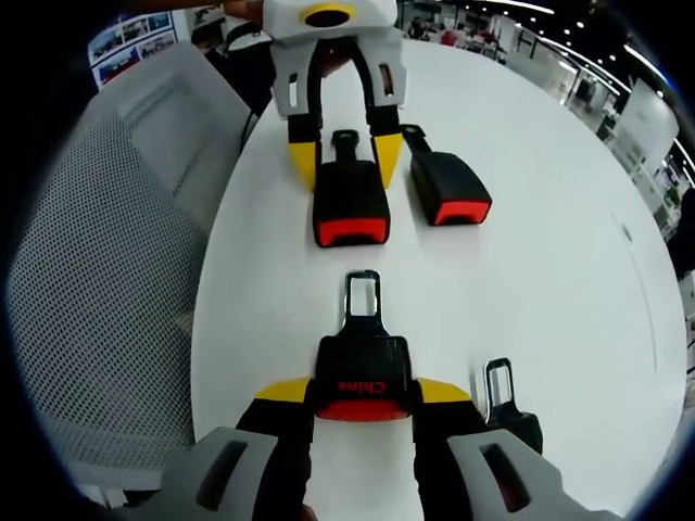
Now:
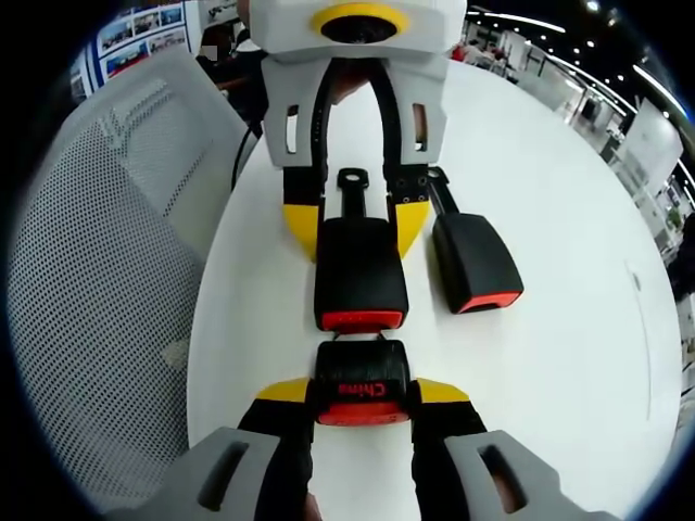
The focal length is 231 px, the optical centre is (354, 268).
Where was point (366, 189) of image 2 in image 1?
[356, 145]
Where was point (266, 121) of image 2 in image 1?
[275, 86]
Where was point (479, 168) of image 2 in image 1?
[456, 128]
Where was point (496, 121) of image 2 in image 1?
[478, 93]
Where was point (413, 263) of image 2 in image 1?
[396, 195]
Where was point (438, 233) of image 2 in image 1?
[415, 169]
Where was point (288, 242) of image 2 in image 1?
[290, 183]
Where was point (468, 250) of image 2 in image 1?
[439, 173]
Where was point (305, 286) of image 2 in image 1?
[305, 211]
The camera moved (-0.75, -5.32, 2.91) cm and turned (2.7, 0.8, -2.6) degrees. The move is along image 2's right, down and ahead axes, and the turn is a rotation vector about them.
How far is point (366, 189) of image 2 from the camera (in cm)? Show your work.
Match in image 1: (356, 145)
Lens distortion: too large to triangulate
Depth ≈ 20.4 cm
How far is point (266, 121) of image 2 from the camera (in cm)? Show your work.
Match in image 1: (275, 86)
Lens distortion: too large to triangulate
Depth ≈ 10.2 cm
